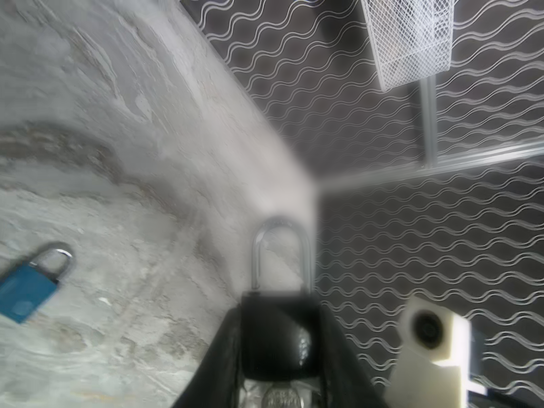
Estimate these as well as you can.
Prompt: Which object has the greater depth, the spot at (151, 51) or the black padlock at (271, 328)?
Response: The spot at (151, 51) is farther.

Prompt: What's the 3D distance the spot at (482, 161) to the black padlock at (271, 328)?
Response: About 852 mm apart.

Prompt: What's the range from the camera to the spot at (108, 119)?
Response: Roughly 298 mm.

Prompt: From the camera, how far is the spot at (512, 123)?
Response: Roughly 556 mm from the viewpoint.

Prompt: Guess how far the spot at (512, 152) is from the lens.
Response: I'd say 604 mm.

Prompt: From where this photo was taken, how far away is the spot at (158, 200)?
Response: Maybe 342 mm.

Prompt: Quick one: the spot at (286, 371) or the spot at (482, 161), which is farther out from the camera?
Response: That's the spot at (482, 161).

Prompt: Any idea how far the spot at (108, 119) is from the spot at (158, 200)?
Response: Looks like 114 mm.

